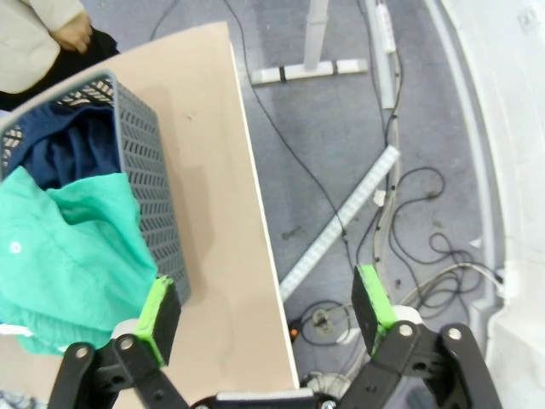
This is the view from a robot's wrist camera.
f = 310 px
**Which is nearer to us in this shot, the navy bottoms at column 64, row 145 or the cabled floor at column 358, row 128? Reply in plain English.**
In the depth comparison of the navy bottoms at column 64, row 145 and the cabled floor at column 358, row 128, the closer one is the navy bottoms.

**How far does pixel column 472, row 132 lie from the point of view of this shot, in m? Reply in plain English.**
The depth of pixel column 472, row 132 is 1.197 m.

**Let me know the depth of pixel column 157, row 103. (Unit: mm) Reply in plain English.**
The depth of pixel column 157, row 103 is 401 mm.

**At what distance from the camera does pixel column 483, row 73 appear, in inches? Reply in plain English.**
Measured from the camera, pixel column 483, row 73 is 41.1 in away.

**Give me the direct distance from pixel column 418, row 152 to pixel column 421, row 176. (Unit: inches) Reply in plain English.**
The 3D distance between pixel column 418, row 152 and pixel column 421, row 176 comes to 4.3 in.

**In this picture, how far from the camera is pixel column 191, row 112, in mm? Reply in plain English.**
In camera coordinates, pixel column 191, row 112 has a depth of 397 mm.

